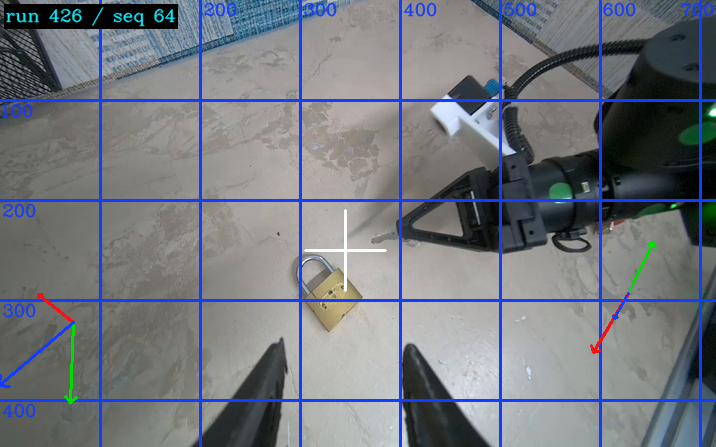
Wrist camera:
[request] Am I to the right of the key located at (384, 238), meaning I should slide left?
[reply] No
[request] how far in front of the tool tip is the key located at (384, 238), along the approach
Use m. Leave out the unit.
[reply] 0.199
